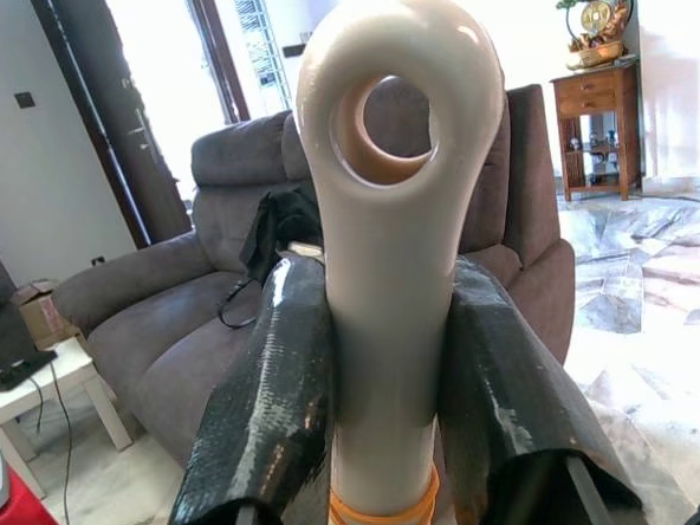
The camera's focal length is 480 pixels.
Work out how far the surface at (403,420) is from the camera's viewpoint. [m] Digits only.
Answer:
0.085
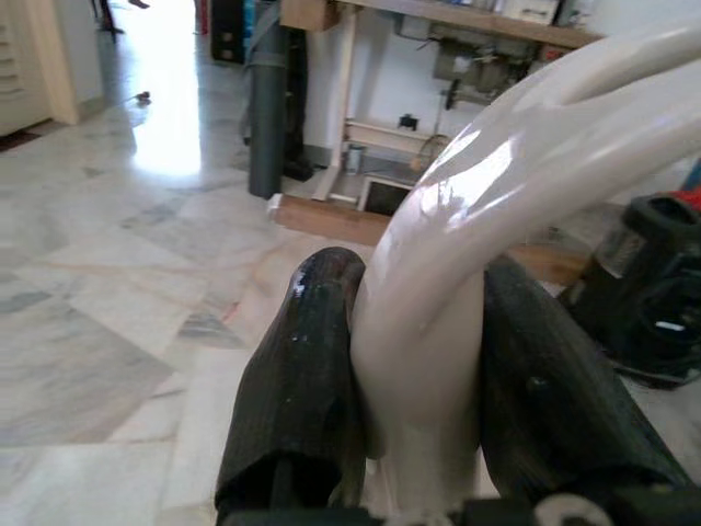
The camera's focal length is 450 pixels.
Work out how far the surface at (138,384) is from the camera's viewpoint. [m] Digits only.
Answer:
0.884
